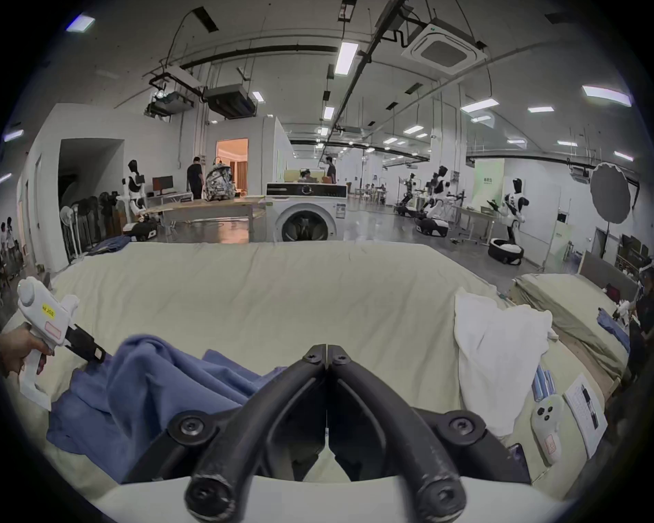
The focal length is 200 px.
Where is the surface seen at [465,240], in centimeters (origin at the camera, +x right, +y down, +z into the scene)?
(316.8, -47.0, 374.5)

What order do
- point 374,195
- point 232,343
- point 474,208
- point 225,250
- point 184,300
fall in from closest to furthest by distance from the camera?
point 232,343, point 184,300, point 225,250, point 474,208, point 374,195

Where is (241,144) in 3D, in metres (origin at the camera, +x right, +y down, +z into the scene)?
(-2.748, -3.781, 5.212)

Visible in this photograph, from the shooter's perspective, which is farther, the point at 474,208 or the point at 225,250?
the point at 474,208

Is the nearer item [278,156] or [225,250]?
[225,250]

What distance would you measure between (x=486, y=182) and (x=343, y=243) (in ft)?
16.12

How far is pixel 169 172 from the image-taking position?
13.505ft

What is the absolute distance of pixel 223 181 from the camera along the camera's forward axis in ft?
3.88

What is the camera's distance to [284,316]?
0.40 m

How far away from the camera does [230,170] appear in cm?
121.4

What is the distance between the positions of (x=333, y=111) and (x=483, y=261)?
6.58 meters

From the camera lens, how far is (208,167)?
515.4cm

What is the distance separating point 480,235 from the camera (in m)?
4.15

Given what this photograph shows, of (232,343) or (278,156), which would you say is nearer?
(232,343)

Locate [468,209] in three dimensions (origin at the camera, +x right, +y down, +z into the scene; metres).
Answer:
(3.117, -1.136, 3.498)

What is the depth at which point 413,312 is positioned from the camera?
0.43 meters

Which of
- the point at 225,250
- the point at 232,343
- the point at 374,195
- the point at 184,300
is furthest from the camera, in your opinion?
the point at 374,195

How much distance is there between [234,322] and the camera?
0.37 metres

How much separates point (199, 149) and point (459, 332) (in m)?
7.00

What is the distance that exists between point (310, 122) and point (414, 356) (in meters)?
8.16

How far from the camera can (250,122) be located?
4862 mm

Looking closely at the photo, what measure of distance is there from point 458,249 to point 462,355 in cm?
354.4

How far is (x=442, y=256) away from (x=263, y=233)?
118.8cm
